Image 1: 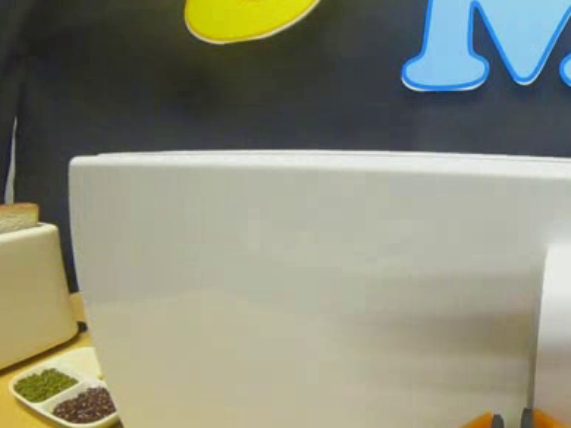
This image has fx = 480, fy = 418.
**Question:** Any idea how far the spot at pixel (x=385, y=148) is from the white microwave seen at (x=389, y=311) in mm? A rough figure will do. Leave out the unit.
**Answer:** 436

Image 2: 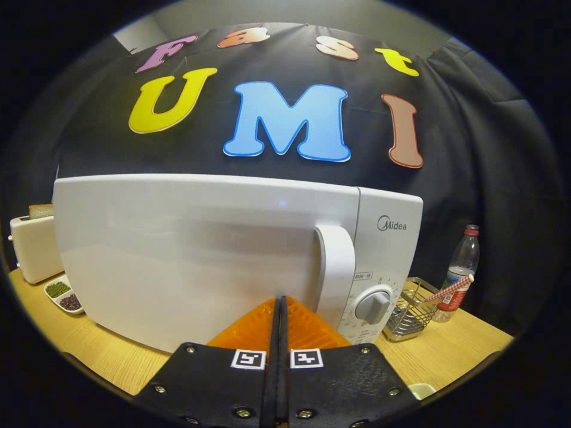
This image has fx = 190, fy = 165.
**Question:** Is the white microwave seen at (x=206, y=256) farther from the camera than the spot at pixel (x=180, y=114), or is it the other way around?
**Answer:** spot at pixel (x=180, y=114)

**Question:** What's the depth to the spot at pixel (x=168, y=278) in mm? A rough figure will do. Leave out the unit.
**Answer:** 117

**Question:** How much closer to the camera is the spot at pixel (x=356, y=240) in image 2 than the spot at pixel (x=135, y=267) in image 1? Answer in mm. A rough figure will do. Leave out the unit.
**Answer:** 103

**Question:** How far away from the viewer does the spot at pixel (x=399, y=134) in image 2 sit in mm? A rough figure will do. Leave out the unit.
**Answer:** 477

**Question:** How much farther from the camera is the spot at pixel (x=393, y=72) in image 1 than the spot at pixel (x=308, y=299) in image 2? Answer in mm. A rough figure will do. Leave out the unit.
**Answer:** 426

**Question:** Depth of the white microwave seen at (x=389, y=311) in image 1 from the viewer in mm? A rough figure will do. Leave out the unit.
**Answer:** 155

